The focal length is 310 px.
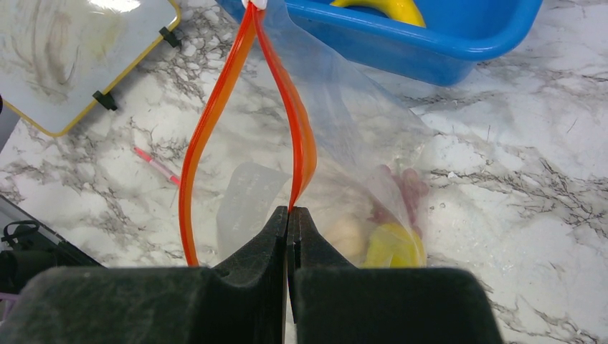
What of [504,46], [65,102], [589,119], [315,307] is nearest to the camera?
[315,307]

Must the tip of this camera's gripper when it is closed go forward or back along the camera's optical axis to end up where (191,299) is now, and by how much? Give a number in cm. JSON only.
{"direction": "back", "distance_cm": 11.7}

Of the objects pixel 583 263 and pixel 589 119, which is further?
pixel 589 119

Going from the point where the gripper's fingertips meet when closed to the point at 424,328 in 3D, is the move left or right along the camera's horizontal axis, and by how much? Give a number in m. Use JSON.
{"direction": "right", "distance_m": 0.018}

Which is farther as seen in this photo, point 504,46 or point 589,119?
point 589,119

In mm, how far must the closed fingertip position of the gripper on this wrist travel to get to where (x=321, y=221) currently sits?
239

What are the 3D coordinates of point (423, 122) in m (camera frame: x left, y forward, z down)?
(-0.144, 0.381, -0.064)

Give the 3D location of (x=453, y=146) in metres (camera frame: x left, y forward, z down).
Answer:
(-0.174, 0.366, -0.033)

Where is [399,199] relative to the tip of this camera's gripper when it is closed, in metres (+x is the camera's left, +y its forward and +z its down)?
(-0.117, 0.216, 0.012)

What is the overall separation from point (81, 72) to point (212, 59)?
206mm

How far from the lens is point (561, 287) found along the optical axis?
1.017ft

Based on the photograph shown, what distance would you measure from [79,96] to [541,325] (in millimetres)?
684

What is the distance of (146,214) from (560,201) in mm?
524

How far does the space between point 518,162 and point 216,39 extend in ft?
1.496

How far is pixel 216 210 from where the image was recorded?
0.430 meters

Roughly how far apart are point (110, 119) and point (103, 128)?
0.020 meters

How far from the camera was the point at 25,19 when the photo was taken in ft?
1.449

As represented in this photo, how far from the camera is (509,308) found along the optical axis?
1.043 feet

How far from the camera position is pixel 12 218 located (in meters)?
0.528

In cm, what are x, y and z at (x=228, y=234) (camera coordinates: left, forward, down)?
(10.4, 41.6, 8.1)

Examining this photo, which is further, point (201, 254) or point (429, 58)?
point (201, 254)

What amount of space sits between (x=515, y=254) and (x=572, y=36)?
263 mm

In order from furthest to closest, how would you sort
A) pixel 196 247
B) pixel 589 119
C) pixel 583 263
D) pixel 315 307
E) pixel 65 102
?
pixel 65 102, pixel 196 247, pixel 589 119, pixel 583 263, pixel 315 307

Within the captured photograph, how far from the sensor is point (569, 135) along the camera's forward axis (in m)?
0.337

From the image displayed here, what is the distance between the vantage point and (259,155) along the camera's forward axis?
0.429 meters

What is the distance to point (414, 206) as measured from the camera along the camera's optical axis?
36.2cm

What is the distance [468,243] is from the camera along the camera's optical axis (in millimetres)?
341
